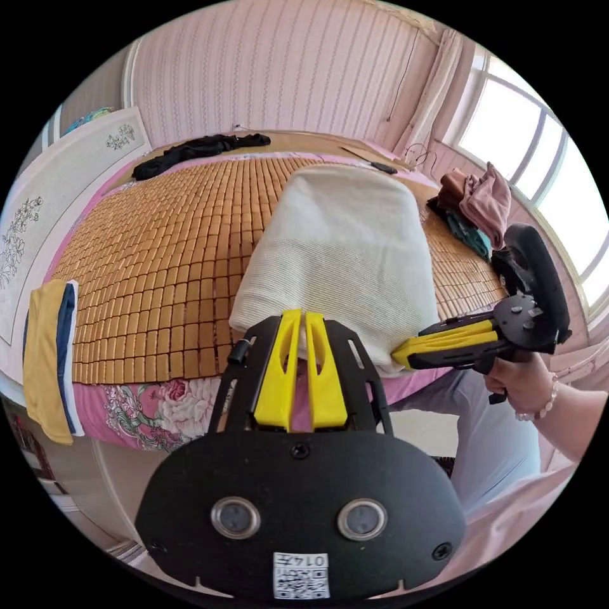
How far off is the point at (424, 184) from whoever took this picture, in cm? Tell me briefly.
From the lens, the point at (424, 184) is about 101.6 centimeters away.
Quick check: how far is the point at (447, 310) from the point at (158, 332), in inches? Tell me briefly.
The distance of the point at (447, 310) from the point at (158, 332) is about 26.3 inches.
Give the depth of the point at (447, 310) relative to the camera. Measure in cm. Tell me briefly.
The depth of the point at (447, 310) is 39.0 centimeters.
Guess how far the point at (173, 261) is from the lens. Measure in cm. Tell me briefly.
Along the camera's viewing axis, the point at (173, 261) is 33.9 centimeters out.
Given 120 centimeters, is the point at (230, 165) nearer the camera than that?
yes
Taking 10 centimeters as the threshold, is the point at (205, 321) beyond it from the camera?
yes
